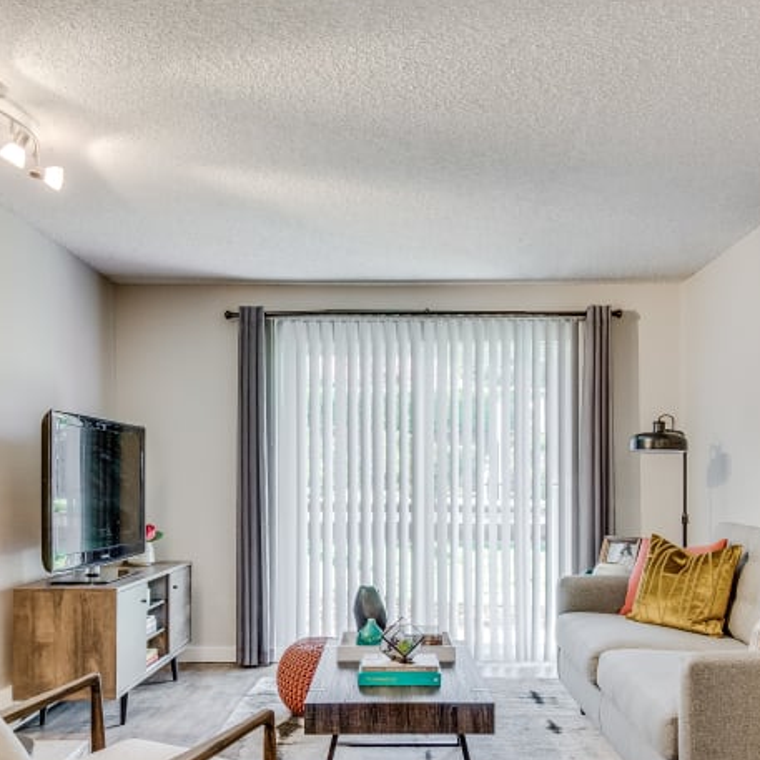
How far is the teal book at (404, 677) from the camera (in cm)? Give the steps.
Endpoints: (357, 678), (441, 678)
True size ≈ 28.9 cm
Apparent size = 441 - 357 = 84 px
Focal length ≈ 870 px
Depth = focal length × true size / apparent size = 870 × 28.9 / 84 = 299.3 cm
